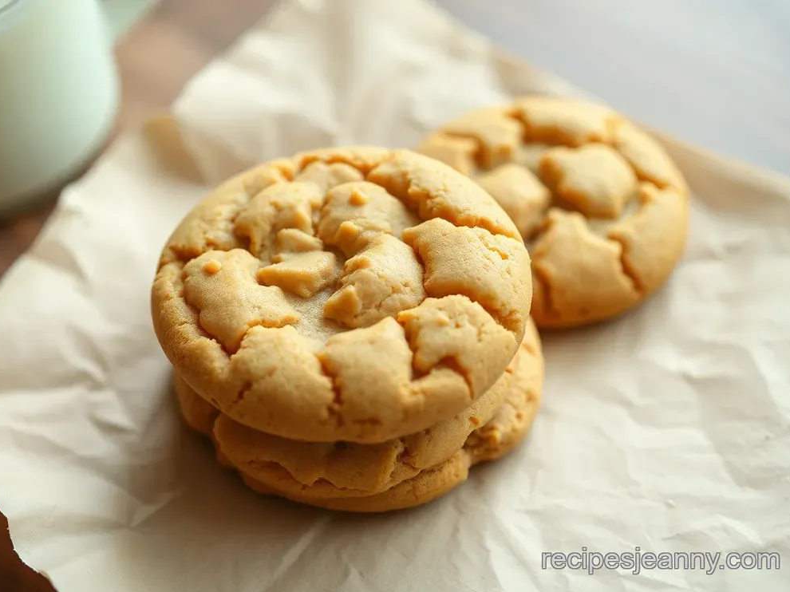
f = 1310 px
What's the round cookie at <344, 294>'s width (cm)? 7 cm.
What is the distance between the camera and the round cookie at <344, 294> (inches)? 10 in.
